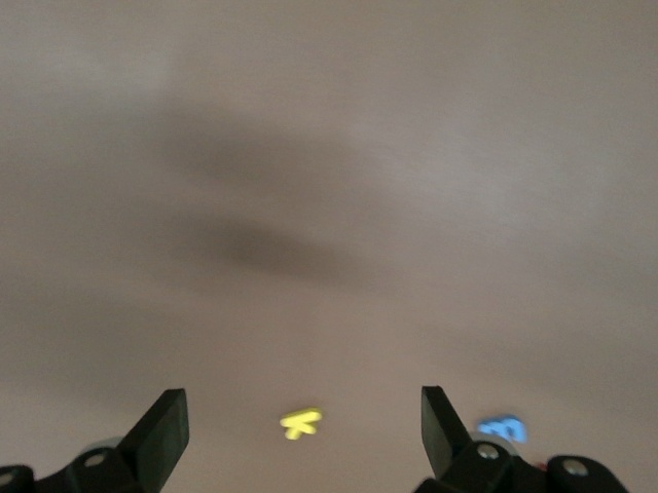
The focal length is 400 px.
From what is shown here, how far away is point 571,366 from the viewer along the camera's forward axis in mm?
339

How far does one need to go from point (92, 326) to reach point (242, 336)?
0.14 meters

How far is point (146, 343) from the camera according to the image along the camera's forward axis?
13.94 inches

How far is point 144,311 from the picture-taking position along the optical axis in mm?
348

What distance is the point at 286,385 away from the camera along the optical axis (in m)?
0.36

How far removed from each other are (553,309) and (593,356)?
5.7 centimetres

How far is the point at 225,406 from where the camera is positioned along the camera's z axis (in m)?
0.36

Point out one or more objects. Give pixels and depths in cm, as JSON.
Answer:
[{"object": "yellow letter", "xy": [300, 422], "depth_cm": 35.6}]

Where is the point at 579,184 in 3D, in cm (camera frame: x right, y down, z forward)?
(19.4, -5.0, 30.8)

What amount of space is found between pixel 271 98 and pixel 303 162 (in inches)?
2.15

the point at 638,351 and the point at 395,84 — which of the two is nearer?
the point at 395,84

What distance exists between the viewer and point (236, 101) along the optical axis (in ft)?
1.01

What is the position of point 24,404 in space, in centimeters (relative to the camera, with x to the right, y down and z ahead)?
(-29.1, 14.8, 37.4)

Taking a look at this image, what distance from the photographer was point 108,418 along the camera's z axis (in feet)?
1.22

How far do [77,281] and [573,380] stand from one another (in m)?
0.44

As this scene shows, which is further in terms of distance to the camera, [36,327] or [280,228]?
[36,327]

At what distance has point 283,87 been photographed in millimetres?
303

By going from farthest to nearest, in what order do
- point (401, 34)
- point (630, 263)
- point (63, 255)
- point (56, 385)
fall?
point (56, 385) → point (63, 255) → point (630, 263) → point (401, 34)
